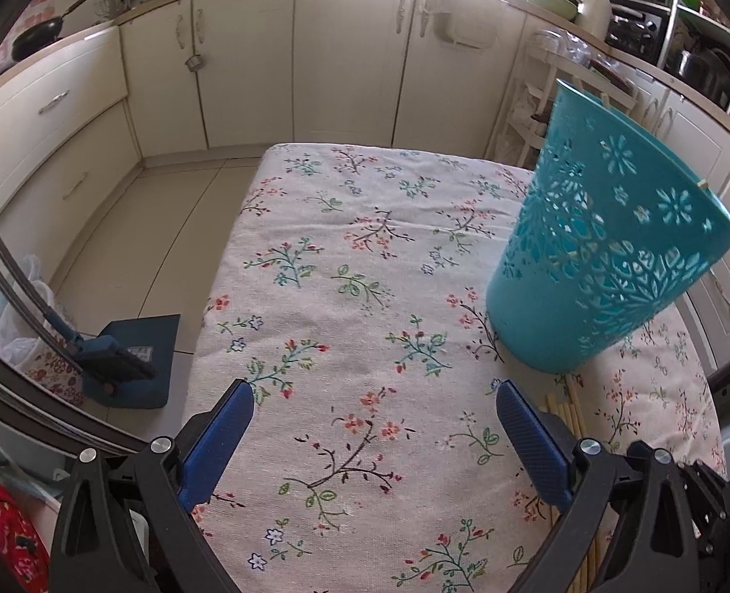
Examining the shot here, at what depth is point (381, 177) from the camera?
28.6 centimetres

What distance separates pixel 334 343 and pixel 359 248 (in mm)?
80

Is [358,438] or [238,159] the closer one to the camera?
[358,438]

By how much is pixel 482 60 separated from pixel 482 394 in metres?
1.044

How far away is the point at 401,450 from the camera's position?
0.470 feet

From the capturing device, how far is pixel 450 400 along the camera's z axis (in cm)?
16.2

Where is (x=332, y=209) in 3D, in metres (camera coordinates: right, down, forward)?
(-0.027, -0.073, 0.247)

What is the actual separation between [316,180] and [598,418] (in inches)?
12.37

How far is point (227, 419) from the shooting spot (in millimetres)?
86

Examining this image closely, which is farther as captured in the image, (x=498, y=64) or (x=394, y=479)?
(x=498, y=64)

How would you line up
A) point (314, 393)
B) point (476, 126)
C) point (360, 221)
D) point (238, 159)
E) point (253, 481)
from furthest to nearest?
point (238, 159), point (476, 126), point (360, 221), point (314, 393), point (253, 481)

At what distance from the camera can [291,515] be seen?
116 mm

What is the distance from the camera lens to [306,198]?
0.828 ft

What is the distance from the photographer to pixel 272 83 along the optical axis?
0.806 m

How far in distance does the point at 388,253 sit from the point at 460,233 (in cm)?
7.2

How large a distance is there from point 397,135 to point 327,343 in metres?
1.033

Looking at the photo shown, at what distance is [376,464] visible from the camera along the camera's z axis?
0.137m

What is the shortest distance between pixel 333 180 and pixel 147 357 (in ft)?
2.034

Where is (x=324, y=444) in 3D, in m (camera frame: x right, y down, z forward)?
(-0.022, 0.076, 0.142)

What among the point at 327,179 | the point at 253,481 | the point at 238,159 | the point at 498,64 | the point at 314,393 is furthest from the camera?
the point at 238,159

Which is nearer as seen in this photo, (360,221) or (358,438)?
(358,438)

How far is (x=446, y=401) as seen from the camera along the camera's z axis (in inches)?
6.39

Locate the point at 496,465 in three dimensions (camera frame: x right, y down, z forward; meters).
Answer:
(0.073, 0.095, 0.139)
